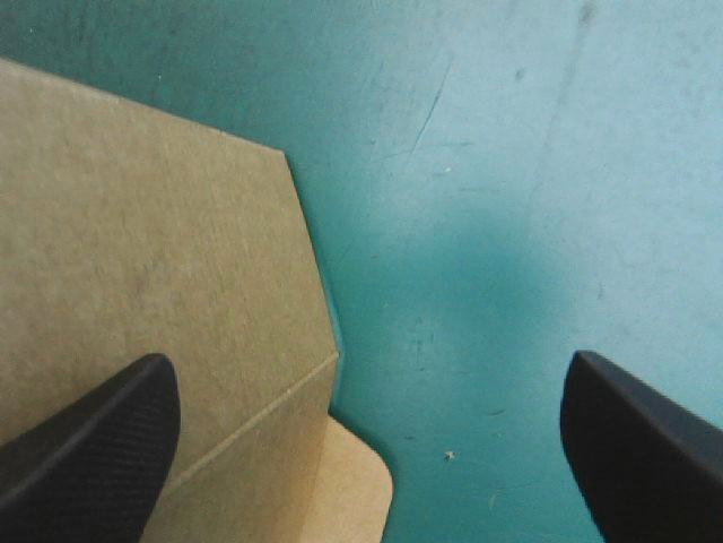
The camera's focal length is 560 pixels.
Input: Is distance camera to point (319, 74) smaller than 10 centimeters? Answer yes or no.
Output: no
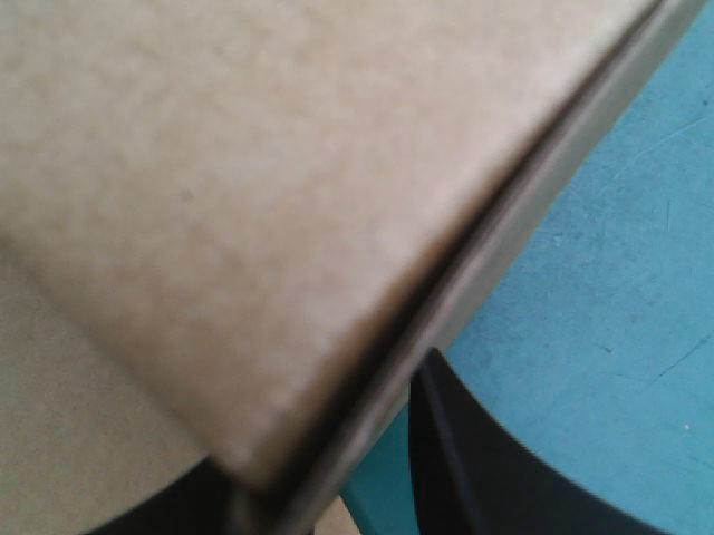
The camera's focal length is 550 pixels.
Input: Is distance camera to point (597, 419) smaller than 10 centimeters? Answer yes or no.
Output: no
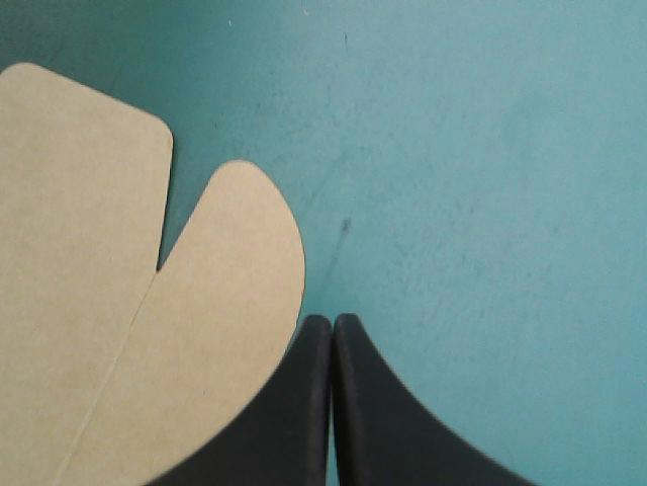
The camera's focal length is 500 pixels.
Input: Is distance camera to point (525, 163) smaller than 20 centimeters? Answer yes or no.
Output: no
